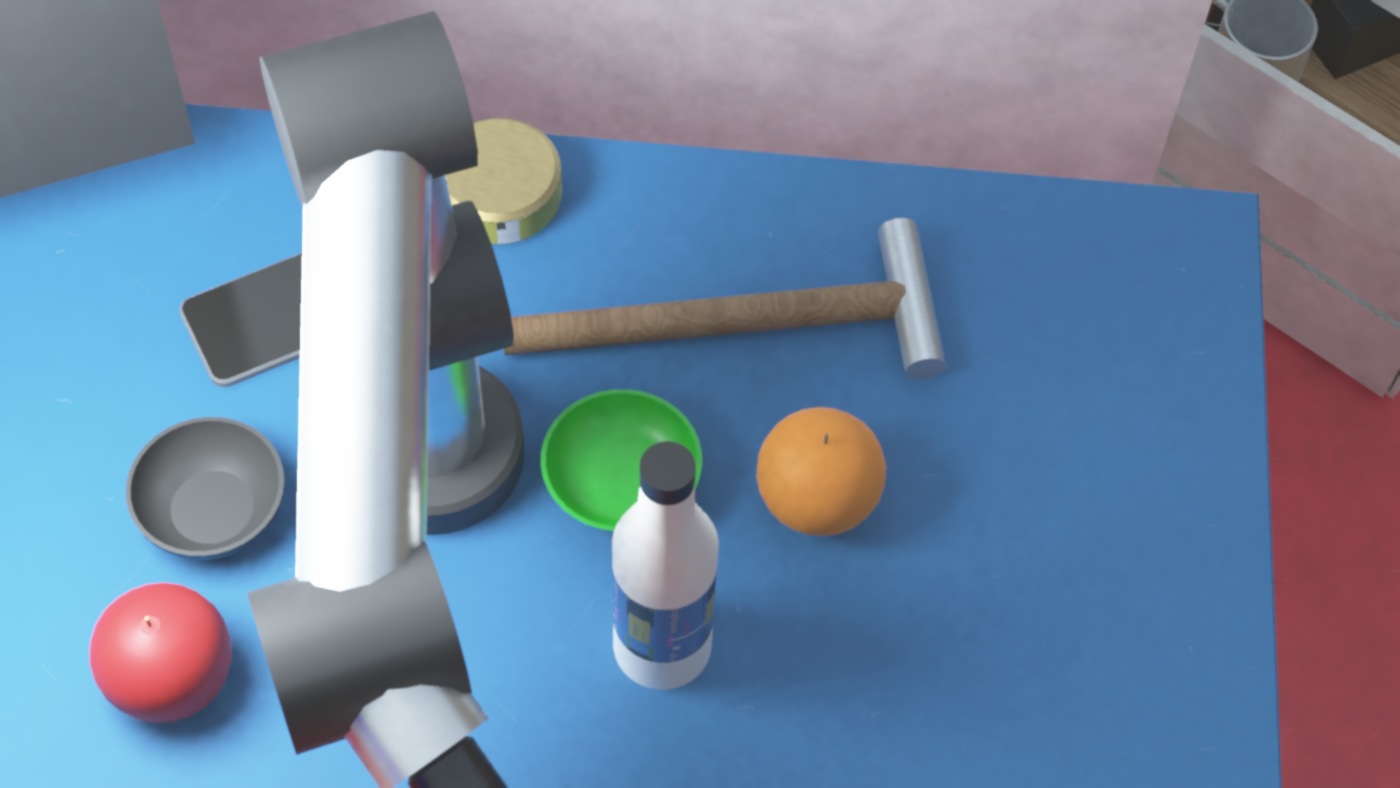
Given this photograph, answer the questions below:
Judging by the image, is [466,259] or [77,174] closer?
[466,259]

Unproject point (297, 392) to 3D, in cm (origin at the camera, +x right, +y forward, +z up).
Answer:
(-26.1, 155.6, 0.1)

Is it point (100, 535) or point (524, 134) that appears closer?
point (100, 535)

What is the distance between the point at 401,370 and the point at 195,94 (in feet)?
3.353

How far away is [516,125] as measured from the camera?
1.624m

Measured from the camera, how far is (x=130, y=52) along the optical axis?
1.467 meters

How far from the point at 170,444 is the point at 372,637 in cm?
35.2

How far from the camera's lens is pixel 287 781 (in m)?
1.423

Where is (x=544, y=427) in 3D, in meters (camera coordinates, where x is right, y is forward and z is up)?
(-0.100, 1.548, -0.022)

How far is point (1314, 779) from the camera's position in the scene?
2.404 metres

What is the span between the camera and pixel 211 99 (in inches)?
86.26

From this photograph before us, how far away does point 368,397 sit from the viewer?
48.69 inches

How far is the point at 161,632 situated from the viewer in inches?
54.60

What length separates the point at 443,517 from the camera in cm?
148.3

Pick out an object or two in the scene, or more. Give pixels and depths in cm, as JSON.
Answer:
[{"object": "hammer", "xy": [765, 312], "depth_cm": 156.8}, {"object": "bowl", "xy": [205, 488], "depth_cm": 151.5}]

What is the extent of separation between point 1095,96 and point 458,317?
90.9 cm

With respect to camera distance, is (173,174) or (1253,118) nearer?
(173,174)

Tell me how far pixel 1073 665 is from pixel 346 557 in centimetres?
48.6
